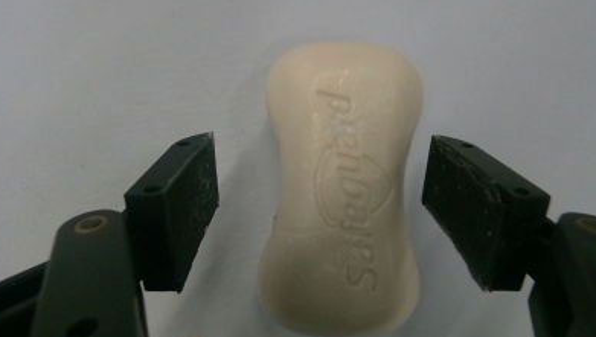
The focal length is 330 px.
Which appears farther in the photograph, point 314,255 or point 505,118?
point 505,118

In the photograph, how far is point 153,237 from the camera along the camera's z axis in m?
0.072

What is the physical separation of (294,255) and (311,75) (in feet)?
0.170

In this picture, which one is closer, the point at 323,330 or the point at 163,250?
the point at 163,250

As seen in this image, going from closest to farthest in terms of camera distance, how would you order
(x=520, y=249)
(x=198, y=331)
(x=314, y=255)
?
(x=520, y=249)
(x=314, y=255)
(x=198, y=331)

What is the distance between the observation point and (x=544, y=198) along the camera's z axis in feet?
0.224

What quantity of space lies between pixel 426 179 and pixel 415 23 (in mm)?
66

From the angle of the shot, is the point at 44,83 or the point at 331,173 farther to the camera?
the point at 44,83

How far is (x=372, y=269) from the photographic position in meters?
0.092

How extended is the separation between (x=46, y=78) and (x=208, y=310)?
0.107 m

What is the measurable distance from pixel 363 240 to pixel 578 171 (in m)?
0.099

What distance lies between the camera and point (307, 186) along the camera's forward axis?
0.311 feet

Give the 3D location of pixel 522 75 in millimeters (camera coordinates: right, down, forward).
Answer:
(88, -37, 128)

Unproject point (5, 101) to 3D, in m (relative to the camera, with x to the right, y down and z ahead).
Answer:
(-0.112, -0.026, 0.126)

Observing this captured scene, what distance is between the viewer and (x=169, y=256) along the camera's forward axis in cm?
7.3

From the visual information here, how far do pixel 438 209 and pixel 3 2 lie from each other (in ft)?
0.574

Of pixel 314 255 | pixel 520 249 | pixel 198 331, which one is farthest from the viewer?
pixel 198 331

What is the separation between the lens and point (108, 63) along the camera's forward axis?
0.127 metres

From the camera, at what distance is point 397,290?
0.307 feet

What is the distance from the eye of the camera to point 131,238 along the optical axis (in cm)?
7.0

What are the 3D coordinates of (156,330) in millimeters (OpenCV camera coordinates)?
(-52, 59, 122)

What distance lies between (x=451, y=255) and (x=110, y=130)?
13.8 cm

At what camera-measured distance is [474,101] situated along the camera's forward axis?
0.127 meters
